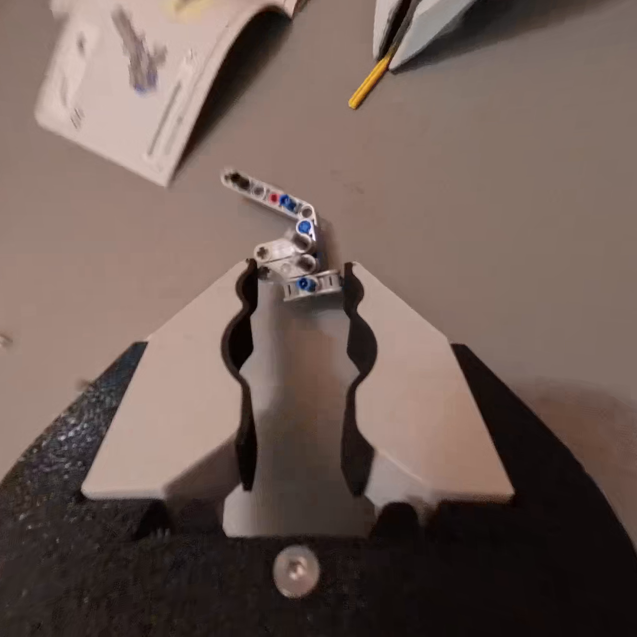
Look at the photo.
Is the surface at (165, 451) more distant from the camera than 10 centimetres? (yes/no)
No.
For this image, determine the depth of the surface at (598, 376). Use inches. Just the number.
5.6
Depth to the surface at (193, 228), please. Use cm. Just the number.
18.1
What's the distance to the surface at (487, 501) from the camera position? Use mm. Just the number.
65
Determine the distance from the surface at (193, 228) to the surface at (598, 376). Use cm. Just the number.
17.6
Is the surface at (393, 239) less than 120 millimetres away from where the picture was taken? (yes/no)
No.
